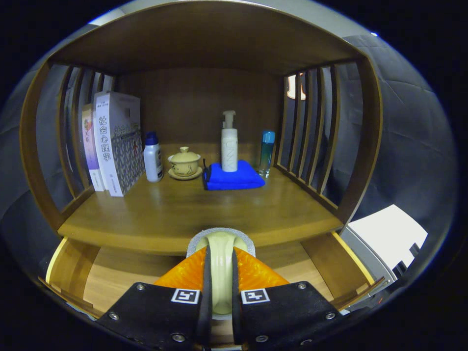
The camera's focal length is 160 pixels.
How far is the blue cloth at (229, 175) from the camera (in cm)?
38.5
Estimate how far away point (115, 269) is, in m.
0.221
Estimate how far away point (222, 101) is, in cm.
41.6
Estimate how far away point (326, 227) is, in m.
0.223
